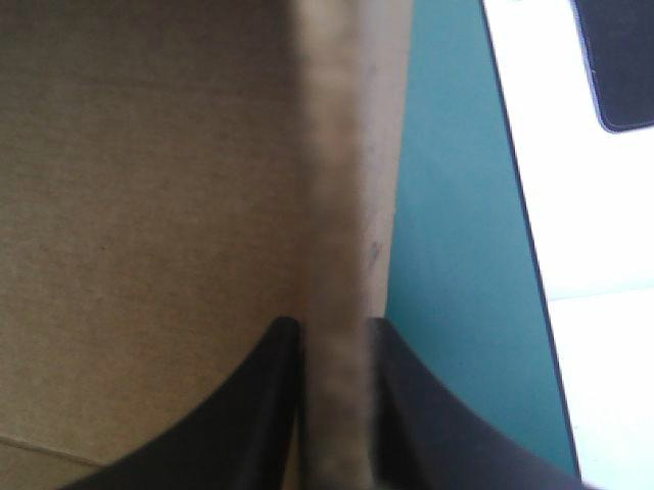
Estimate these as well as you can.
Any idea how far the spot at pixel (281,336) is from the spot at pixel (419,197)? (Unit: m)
Straight line: 0.135 metres.
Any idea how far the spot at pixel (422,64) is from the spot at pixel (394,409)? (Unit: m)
Straight line: 0.180 metres.
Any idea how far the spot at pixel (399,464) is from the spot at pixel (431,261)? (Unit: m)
Straight line: 0.156 metres.
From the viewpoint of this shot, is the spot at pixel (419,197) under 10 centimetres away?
No
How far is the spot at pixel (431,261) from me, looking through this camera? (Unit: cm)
Estimated at 22.5 centimetres.
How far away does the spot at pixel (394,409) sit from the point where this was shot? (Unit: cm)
Roughly 8.1 centimetres from the viewpoint.
